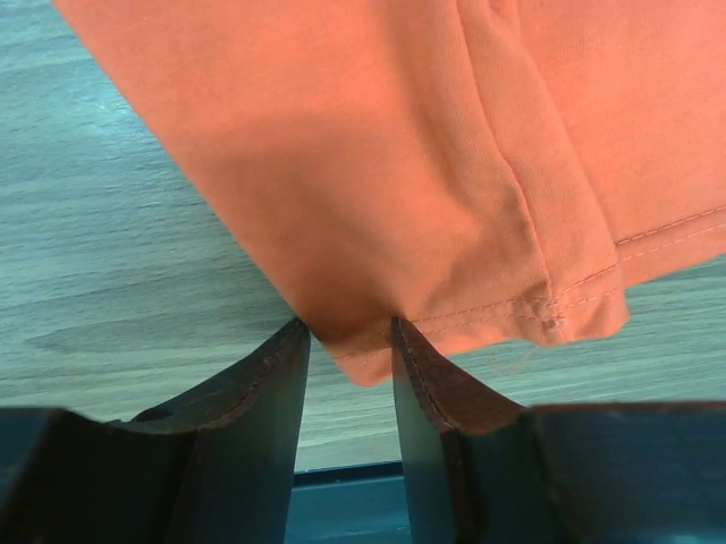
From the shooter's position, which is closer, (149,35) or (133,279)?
(149,35)

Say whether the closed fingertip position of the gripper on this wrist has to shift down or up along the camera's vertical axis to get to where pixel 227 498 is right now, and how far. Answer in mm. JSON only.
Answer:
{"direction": "down", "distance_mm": 18}

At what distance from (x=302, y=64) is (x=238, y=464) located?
0.078 metres

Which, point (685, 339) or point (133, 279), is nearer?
point (133, 279)

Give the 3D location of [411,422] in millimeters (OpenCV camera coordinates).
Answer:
(9, 30, 91)

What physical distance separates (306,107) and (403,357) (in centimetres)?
6.3

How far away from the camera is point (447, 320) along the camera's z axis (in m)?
0.142

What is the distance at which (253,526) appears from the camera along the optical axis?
83 mm

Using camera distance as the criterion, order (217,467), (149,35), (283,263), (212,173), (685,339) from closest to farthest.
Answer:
(217,467)
(149,35)
(212,173)
(283,263)
(685,339)

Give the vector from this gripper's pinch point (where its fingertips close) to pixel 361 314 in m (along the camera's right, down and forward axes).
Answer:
(0.004, -0.005, -0.009)

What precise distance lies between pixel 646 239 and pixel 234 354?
0.137 metres

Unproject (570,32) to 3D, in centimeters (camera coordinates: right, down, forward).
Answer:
(4.3, -5.2, 9.2)

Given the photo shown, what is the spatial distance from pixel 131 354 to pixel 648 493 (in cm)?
15.7

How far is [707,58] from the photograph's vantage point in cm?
9.9

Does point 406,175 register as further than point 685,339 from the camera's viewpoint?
No

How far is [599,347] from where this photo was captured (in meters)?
0.170

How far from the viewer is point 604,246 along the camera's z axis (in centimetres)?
12.5

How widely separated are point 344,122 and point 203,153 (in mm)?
33

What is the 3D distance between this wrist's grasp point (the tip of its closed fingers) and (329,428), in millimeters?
68

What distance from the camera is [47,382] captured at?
15.7 centimetres

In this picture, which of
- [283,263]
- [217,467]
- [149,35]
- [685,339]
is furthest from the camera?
[685,339]

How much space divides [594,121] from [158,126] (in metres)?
0.102

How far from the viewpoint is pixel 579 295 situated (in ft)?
0.433

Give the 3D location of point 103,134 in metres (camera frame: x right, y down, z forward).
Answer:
(-0.060, -0.033, 0.101)

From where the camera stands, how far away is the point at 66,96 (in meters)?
0.095

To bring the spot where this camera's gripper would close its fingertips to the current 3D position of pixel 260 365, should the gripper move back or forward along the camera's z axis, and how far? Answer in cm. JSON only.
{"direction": "back", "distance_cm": 4.9}

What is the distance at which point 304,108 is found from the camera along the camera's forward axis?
0.097 m
